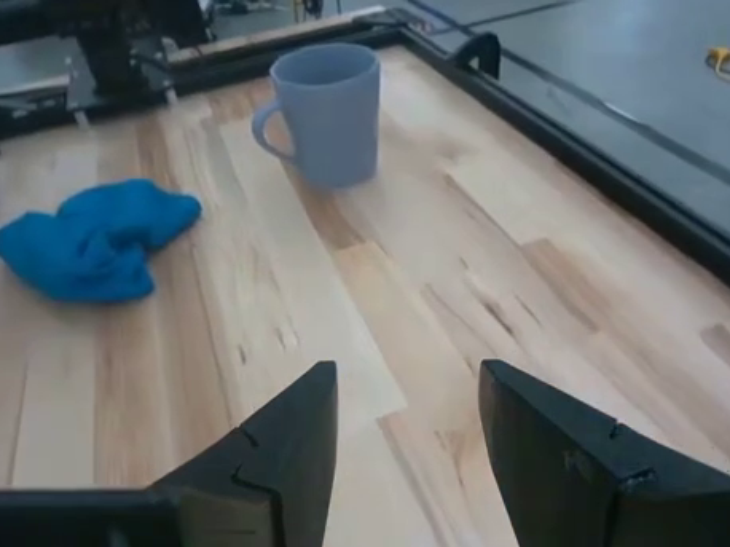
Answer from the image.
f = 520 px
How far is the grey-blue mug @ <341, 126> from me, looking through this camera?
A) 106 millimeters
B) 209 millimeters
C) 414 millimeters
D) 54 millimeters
C)
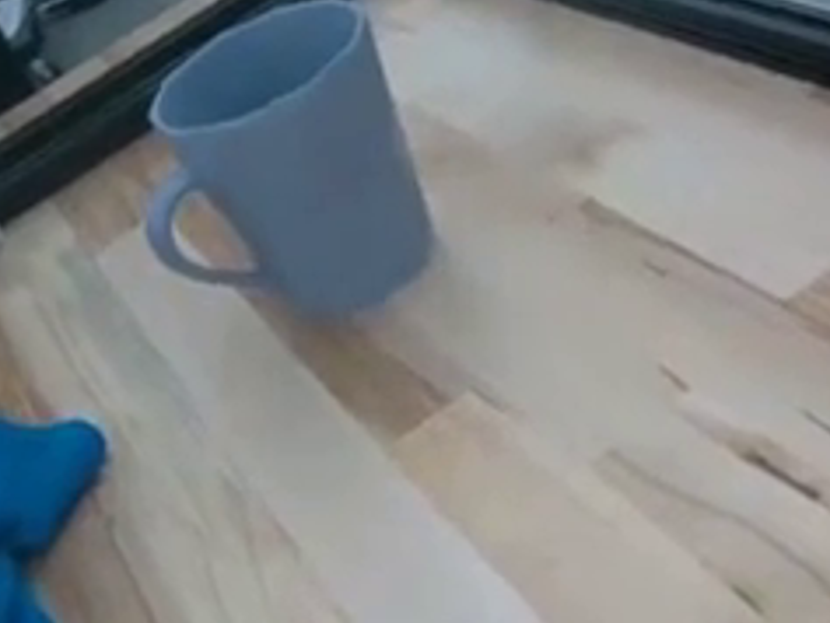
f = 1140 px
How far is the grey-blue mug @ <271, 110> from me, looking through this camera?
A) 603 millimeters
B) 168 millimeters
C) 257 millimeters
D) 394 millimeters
D)
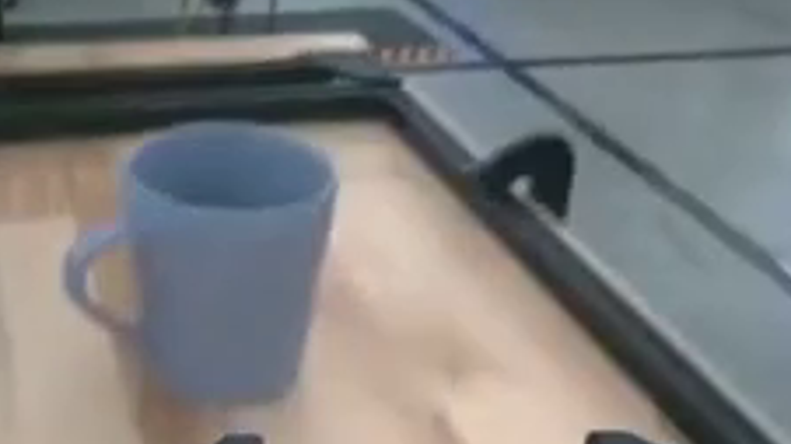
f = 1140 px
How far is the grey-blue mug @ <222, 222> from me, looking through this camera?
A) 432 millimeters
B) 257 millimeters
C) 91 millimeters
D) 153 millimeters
A)
